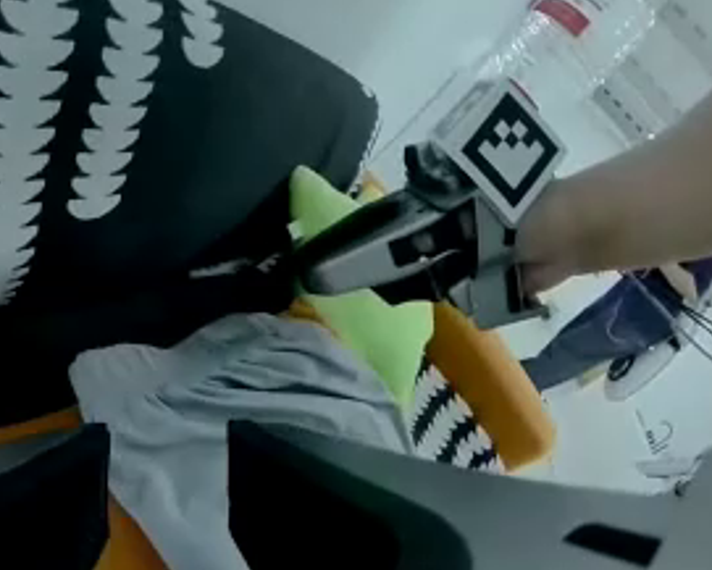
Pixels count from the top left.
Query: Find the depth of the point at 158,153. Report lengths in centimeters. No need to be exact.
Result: 26 cm
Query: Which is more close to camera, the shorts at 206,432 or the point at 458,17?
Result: the shorts at 206,432
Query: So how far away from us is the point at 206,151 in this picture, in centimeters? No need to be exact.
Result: 31 cm
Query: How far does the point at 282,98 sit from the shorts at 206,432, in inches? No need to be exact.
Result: 13 in
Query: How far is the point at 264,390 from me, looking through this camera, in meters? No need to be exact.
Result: 0.23 m
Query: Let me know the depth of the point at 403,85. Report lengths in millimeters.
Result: 783 mm
